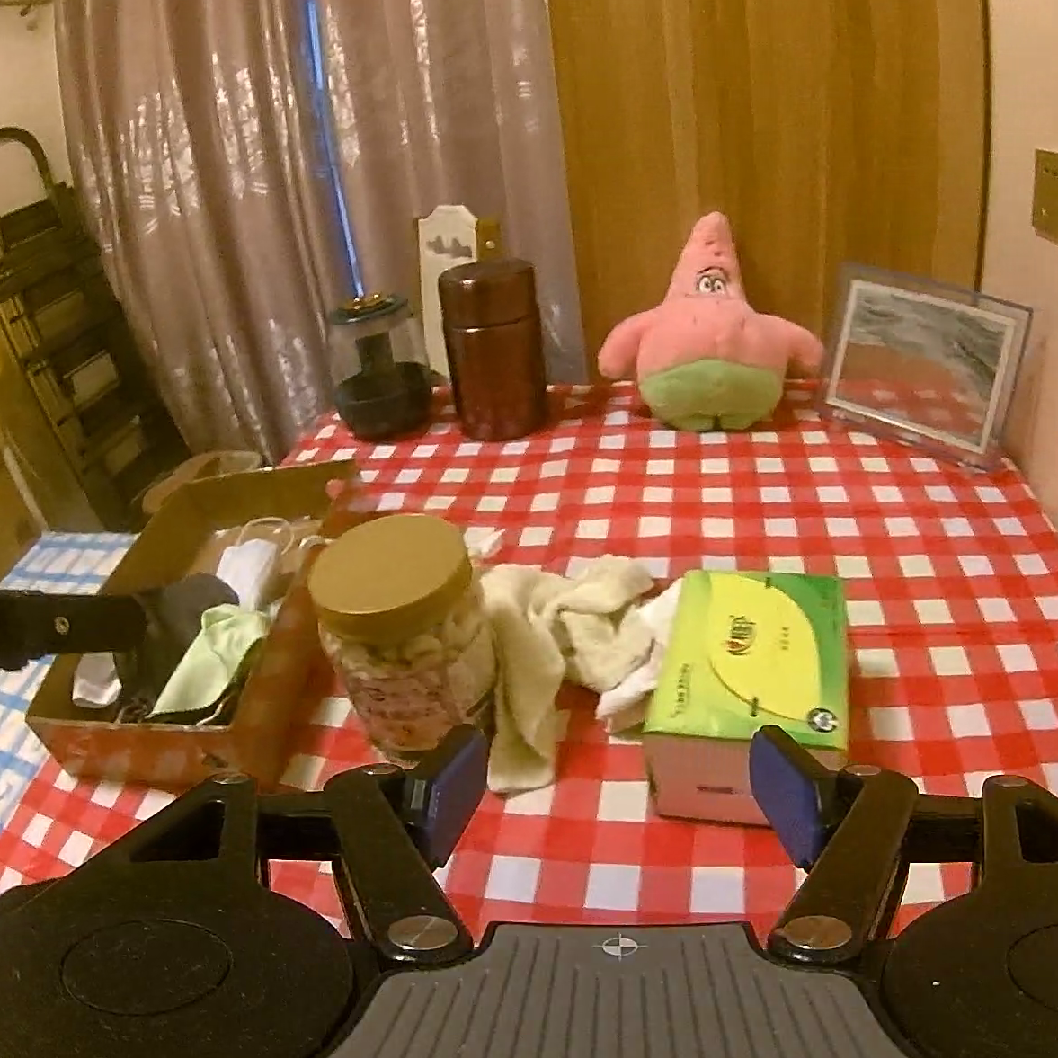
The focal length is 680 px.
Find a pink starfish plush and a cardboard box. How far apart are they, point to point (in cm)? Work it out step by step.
Pink starfish plush: pixel (707, 360), depth ≈ 65.5 cm
Cardboard box: pixel (757, 652), depth ≈ 34.1 cm
Offset across the image ≈ 26.1 cm
Depth offset = 65.5 - 34.1 = 31.4 cm
Distance = √(offset across the image² + depth offset²) = √(26.1² + 31.4²) = 40.8 cm
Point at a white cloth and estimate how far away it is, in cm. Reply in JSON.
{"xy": [557, 627], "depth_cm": 44.4}
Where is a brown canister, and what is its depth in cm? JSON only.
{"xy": [487, 298], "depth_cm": 65.8}
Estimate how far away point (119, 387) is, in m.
1.825
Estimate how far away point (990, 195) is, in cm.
61.4
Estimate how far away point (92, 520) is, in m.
1.693
